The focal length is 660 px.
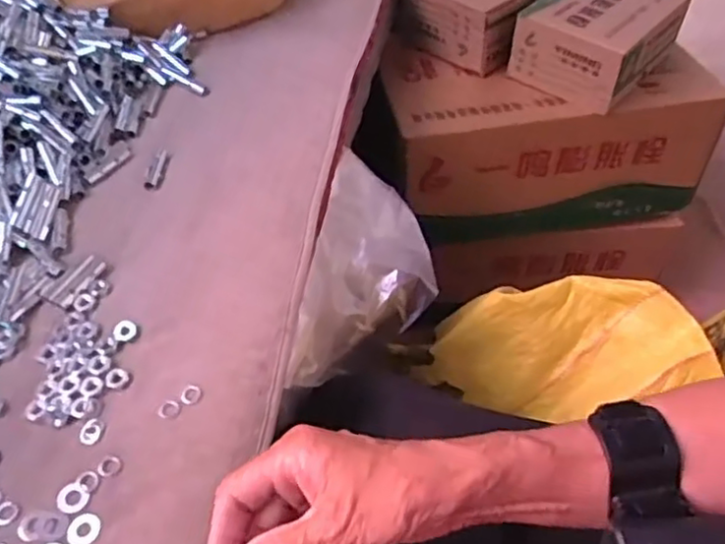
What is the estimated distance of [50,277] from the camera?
1.509ft

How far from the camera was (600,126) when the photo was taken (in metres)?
0.723

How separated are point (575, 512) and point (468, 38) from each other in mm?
558

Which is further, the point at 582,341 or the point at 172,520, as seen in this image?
the point at 582,341

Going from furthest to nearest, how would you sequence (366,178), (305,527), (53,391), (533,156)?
(533,156), (366,178), (53,391), (305,527)

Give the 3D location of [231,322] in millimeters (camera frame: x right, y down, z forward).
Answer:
(-86, 33, 440)

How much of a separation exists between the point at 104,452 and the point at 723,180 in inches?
43.94

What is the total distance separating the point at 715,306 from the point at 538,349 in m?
0.559

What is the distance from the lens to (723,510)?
0.327 meters

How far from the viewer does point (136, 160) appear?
54.3cm

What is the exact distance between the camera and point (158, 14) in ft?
2.036

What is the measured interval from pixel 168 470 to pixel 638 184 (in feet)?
2.125

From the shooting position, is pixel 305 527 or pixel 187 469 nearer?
pixel 305 527

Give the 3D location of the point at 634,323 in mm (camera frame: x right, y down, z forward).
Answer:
(238, 45, 583)

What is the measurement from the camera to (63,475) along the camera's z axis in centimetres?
38.0

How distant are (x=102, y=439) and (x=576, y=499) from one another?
0.266 meters

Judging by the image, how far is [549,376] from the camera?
61.7cm

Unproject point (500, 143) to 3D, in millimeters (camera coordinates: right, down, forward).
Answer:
(150, -141, 721)

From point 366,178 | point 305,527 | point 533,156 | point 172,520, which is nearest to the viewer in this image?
point 305,527

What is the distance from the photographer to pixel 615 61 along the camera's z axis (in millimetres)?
671

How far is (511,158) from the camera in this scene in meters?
0.742

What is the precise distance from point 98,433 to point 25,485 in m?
0.045

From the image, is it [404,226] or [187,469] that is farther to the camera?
[404,226]
